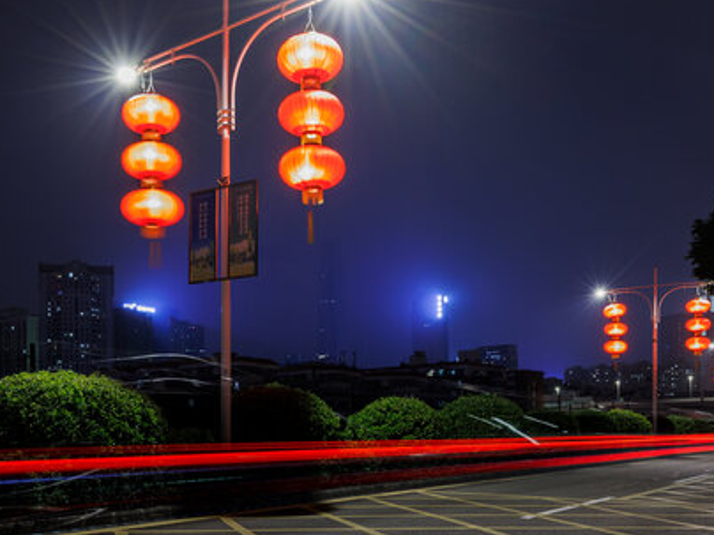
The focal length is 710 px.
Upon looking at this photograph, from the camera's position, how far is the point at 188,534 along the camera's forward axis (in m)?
9.00

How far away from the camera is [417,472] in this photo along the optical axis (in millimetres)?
16013

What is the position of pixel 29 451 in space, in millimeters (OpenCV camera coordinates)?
(-4487, 2514, 9426)

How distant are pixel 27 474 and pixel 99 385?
1.97 meters

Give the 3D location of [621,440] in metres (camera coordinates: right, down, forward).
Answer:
(10.74, 7.08, 29.92)

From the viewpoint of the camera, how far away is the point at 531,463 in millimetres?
20009

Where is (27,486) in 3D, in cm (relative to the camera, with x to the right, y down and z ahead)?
(-427, 284, 892)

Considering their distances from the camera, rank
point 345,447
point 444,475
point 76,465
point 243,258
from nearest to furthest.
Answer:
point 76,465, point 243,258, point 345,447, point 444,475

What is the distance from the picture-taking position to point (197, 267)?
11865mm

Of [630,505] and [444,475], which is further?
[444,475]

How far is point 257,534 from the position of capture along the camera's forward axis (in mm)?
9094

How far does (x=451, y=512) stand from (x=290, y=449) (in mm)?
3074

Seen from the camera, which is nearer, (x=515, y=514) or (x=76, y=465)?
(x=76, y=465)

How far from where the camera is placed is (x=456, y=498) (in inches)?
531

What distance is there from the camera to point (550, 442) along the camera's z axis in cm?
2477

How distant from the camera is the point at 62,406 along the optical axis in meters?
10.0

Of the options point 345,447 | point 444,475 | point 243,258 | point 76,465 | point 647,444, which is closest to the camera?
point 76,465

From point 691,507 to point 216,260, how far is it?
9.34 m

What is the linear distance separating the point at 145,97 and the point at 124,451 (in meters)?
5.93

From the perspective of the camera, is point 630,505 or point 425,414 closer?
point 630,505

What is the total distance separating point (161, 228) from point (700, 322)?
26741 millimetres

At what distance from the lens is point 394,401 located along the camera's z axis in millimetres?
17714

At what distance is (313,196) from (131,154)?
3.19 m
